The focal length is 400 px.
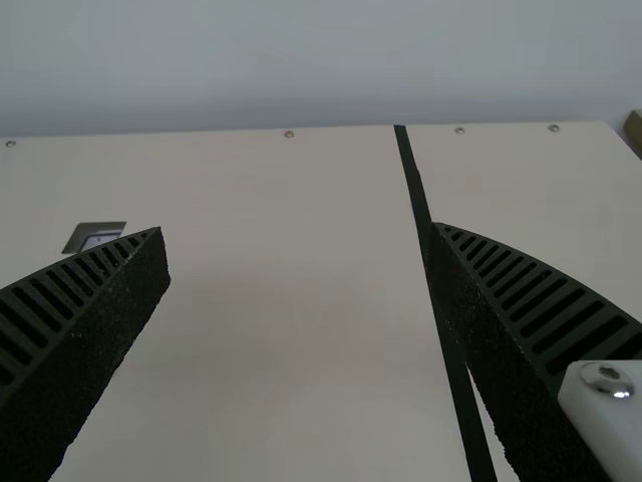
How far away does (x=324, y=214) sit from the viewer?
48.5 centimetres

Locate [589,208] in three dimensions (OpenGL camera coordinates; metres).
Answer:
(0.330, 0.040, -0.480)

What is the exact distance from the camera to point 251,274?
426 millimetres

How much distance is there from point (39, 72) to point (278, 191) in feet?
1.430

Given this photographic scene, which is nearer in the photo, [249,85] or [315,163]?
[315,163]

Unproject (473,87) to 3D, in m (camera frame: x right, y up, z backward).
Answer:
(0.239, 0.239, -0.614)

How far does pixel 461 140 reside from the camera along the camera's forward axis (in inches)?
22.71

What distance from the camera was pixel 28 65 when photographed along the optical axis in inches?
23.42

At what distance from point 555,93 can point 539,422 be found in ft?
2.282

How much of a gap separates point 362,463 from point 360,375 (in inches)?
2.81

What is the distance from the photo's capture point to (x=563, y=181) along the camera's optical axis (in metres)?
0.514

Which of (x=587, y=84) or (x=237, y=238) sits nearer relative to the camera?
(x=237, y=238)

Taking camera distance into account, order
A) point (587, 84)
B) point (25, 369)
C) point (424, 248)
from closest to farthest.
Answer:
point (25, 369) → point (424, 248) → point (587, 84)

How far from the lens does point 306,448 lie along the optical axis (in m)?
0.313

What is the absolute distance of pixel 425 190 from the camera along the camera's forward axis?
50.9cm

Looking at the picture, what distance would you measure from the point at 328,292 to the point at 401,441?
155 millimetres

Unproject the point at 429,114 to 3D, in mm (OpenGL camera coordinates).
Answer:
(178, 206, -646)

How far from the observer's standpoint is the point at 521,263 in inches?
3.50

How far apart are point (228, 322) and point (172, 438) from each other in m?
0.110

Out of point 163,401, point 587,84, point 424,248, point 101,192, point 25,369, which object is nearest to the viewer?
point 25,369

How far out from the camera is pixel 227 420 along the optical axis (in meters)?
0.327

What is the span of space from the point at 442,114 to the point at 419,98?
1.97 inches

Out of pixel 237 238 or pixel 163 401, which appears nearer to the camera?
pixel 163 401
